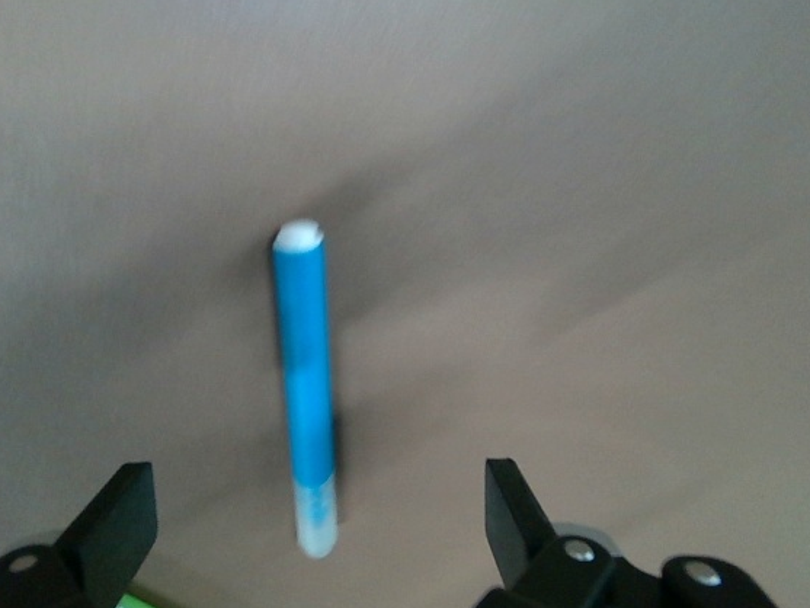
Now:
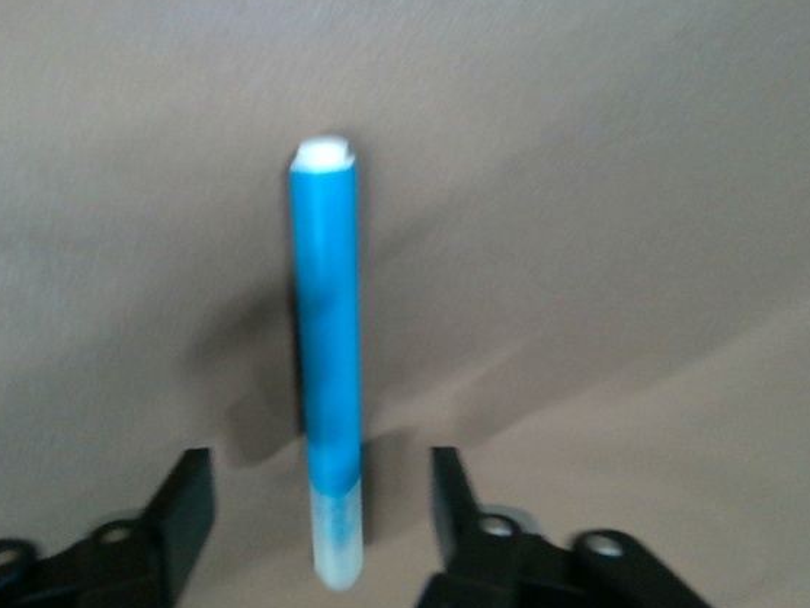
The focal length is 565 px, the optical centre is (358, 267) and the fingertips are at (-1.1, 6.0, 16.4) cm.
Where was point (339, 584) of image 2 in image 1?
[319, 553]
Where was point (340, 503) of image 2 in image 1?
[317, 492]
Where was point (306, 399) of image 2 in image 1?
[288, 415]
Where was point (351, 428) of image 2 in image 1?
[325, 438]
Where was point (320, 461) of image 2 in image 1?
[300, 461]
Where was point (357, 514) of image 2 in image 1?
[331, 497]
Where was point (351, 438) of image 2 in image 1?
[325, 445]
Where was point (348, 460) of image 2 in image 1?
[323, 461]
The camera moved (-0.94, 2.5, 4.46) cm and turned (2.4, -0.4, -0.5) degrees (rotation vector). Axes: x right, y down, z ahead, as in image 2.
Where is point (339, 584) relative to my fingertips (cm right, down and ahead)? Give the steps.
Match in image 1: (319, 553)
Lens distortion: small
Without the rotation = (319, 553) rotated by (-2.4, 0.4, 0.5) degrees = (319, 583)
Disparity in x = 319 - 339 = -20 px
Pixels from centre = 319 - 358 = -39 px
Depth = (focal length · move right - pixels from centre · move ahead) / disparity = (565 · (-0.94) - (-39) · 4.46) / (-20) = (-531.1 - (-173.94)) / (-20) = -357.16 / (-20) = 17.9 cm
Right of the camera = (x - centre x) · depth / focal length = (339 - 358) · 17.9 / 565 = -0.6 cm
Down from the camera = (y - centre y) · depth / focal length = (584 - 267) · 17.9 / 565 = 10.0 cm
Offset = (right, down, depth) - fingertips = (-0.6, 10.0, 17.9) - (-1.1, 6.0, 16.4) = (0.5, 4.0, 1.5) cm
Between the fingers? no
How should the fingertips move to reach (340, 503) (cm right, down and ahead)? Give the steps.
Match in image 1: (317, 492)
Lens distortion: small
Without the rotation = (317, 492) rotated by (-2.4, 0.4, 0.5) degrees = (318, 519)
Disparity in x = 318 - 340 = -22 px
Pixels from centre = 318 - 358 = -40 px
Depth = (focal length · move right - pixels from centre · move ahead) / disparity = (565 · (-0.94) - (-40) · 4.46) / (-22) = (-531.1 - (-178.4)) / (-22) = -352.7 / (-22) = 16.0 cm
Right of the camera = (x - centre x) · depth / focal length = (340 - 358) · 16.0 / 565 = -0.5 cm
Down from the camera = (y - centre y) · depth / focal length = (503 - 267) · 16.0 / 565 = 6.7 cm
Offset = (right, down, depth) - fingertips = (-0.5, 6.7, 16.0) - (-1.1, 6.0, 16.4) = (0.6, 0.7, -0.4) cm
Between the fingers? yes
